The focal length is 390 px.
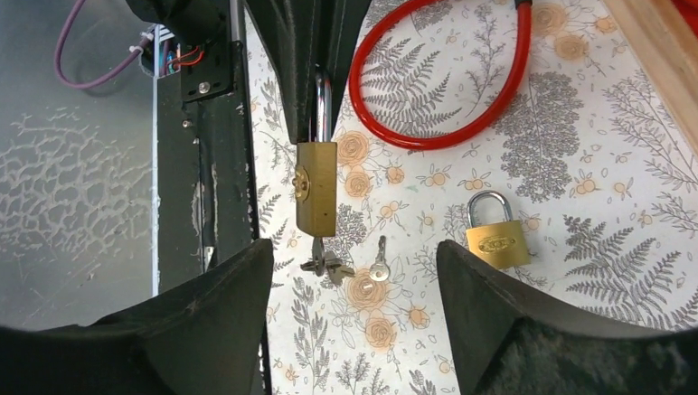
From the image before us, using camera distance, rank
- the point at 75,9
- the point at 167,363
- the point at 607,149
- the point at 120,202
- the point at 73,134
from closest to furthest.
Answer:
the point at 167,363
the point at 607,149
the point at 120,202
the point at 73,134
the point at 75,9

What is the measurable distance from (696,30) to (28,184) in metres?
0.772

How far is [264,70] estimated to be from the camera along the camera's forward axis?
1.560ft

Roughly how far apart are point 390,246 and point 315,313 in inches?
3.90

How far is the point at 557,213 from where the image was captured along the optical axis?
34.4 cm

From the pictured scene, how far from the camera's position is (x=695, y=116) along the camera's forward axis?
0.308 metres

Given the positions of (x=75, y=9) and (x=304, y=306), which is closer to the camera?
(x=304, y=306)

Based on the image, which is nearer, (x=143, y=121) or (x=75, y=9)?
(x=143, y=121)

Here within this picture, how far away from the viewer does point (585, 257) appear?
0.329 m

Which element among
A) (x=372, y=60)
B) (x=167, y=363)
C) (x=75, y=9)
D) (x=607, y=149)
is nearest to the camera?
(x=167, y=363)

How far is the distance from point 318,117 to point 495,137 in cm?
28.6

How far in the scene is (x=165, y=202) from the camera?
0.464 metres

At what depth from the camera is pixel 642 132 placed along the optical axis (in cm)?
34.1

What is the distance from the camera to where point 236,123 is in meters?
0.466

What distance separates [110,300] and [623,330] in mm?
511

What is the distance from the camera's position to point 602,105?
356mm

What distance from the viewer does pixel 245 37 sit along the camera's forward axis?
49.8 cm

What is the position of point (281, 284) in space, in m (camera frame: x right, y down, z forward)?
(-0.069, 0.089, 0.402)

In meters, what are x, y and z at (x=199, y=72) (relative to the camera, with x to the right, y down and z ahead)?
(-0.187, -0.156, 0.493)

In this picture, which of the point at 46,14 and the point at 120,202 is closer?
the point at 120,202

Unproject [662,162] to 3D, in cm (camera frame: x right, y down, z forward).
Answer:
(27.2, -3.1, 33.0)

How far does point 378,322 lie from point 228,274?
0.929 ft

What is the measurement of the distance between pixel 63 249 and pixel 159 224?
0.144m
